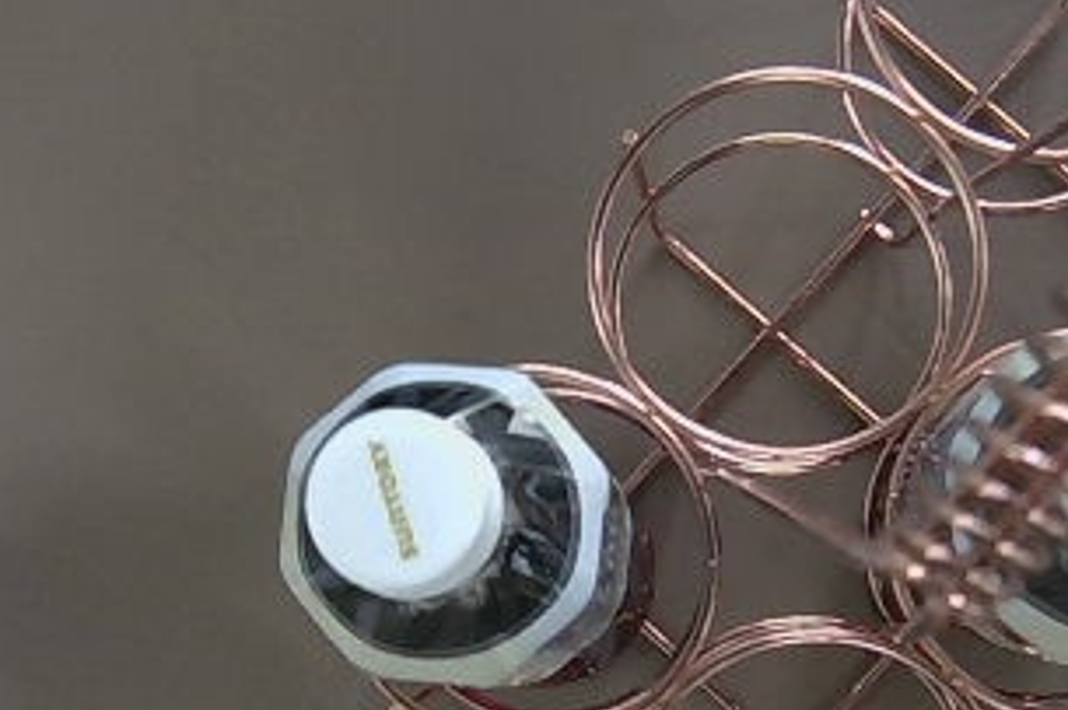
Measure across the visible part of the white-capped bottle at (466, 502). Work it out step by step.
Actual size ~ 6.5 cm
Edges: (453, 682), (476, 368)
Size in pixels = sqrt((476 - 453)**2 + (682 - 368)**2) = 315 px
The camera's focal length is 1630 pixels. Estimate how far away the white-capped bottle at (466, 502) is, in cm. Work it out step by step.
Distance from the camera = focal length * actual size / size in pixels = 1630 * 6.5 / 315 = 33.6 cm
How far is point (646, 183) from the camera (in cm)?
48.2
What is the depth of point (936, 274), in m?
0.473
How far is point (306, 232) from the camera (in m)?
0.498
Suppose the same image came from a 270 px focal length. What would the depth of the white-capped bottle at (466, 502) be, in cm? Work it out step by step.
Distance from the camera = focal length * actual size / size in pixels = 270 * 6.5 / 315 = 5.6 cm
